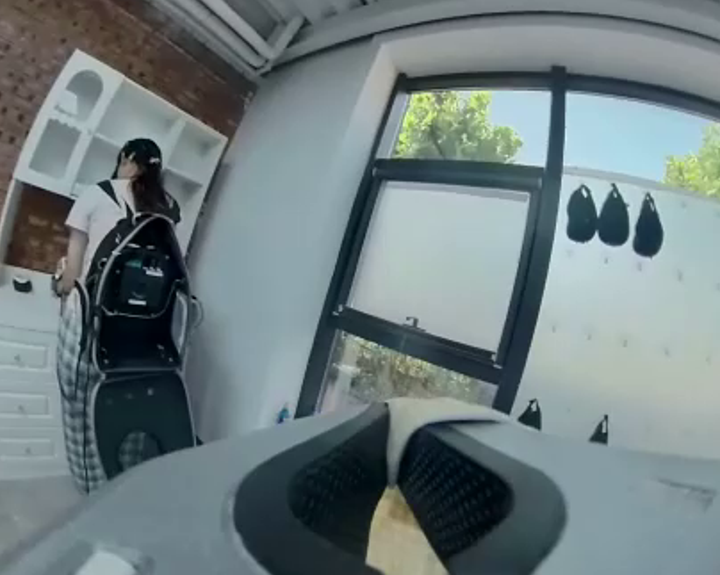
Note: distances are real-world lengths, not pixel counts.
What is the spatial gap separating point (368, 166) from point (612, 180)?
48.36 inches

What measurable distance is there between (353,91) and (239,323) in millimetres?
1364

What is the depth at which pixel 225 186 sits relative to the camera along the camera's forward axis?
171.7 cm

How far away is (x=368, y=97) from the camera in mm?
1257

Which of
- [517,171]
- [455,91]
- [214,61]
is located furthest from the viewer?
[214,61]

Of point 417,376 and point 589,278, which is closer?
point 589,278

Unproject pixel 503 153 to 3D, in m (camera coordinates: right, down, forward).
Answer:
(0.684, -0.650, 1.101)

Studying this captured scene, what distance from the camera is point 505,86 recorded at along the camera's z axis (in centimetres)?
110.0

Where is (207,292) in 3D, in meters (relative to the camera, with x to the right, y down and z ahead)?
(-0.950, 0.040, 1.595)

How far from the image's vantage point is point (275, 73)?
5.698 ft

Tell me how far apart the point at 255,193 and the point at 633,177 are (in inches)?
76.91

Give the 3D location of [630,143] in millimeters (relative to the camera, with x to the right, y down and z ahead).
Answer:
(1243, -671, 792)

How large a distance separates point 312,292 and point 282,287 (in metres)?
0.15

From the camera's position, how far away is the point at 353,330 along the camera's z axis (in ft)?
4.41

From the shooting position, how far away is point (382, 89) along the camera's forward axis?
4.360 feet

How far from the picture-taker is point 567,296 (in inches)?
36.18

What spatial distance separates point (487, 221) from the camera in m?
1.11

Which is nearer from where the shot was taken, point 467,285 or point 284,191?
point 467,285

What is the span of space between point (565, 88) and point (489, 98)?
1.354ft

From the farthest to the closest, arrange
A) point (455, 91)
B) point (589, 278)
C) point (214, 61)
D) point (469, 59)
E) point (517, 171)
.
1. point (214, 61)
2. point (455, 91)
3. point (469, 59)
4. point (517, 171)
5. point (589, 278)

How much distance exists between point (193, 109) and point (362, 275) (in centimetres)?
163.6

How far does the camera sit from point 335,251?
4.555 feet

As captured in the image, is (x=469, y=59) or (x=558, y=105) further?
(x=469, y=59)
